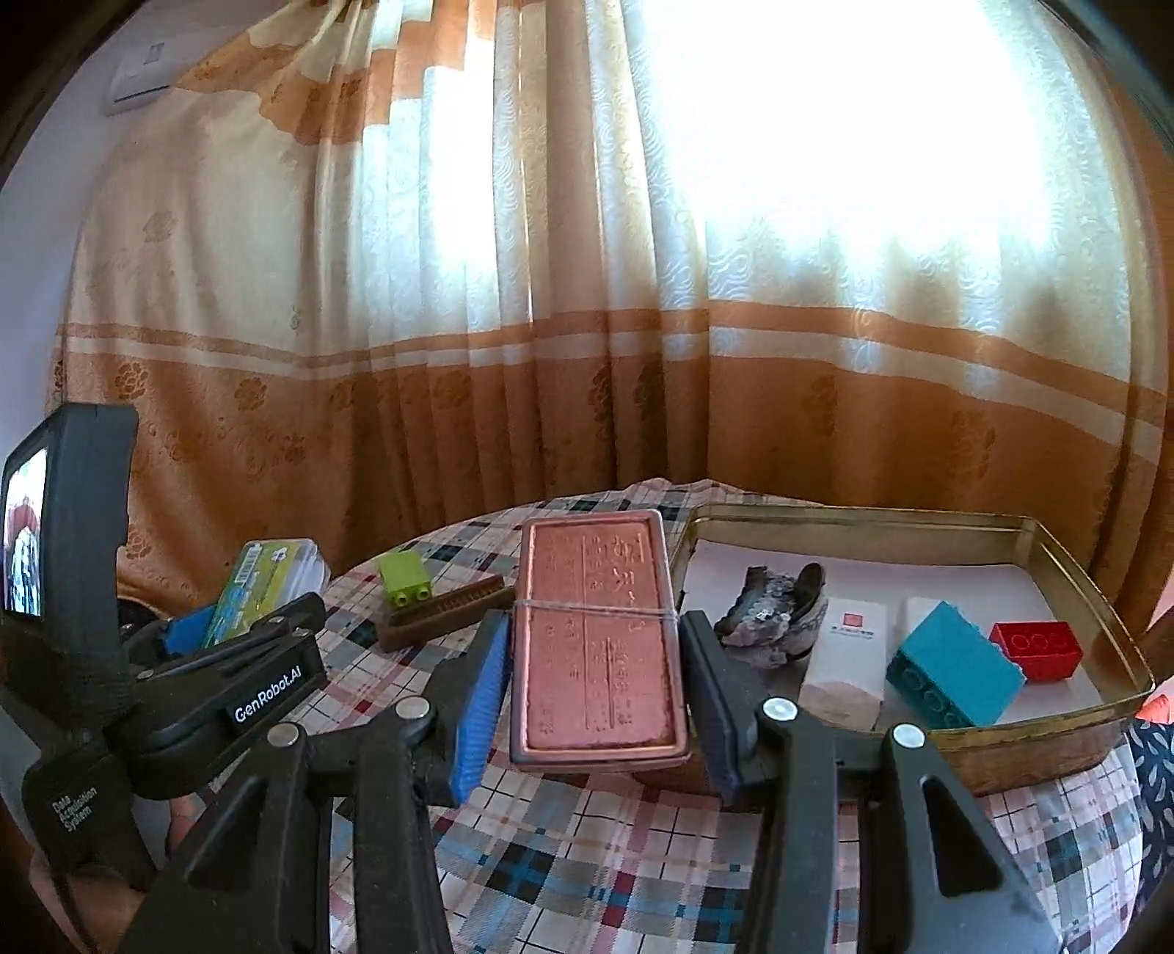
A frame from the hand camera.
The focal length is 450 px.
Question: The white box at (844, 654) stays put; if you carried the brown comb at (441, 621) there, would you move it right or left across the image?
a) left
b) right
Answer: b

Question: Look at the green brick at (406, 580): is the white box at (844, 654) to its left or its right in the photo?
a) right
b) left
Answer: a

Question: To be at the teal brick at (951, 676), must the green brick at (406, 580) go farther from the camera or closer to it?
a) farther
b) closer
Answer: b

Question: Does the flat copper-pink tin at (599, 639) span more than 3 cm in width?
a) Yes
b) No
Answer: a

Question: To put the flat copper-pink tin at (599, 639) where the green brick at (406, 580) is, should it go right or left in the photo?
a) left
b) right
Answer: a

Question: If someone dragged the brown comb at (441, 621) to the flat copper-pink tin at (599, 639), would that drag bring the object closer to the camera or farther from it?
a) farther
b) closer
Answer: b

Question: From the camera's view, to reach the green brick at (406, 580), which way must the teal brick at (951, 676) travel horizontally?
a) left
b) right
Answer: a

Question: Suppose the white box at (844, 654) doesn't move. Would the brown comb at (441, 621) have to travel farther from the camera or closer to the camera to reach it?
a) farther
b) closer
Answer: b

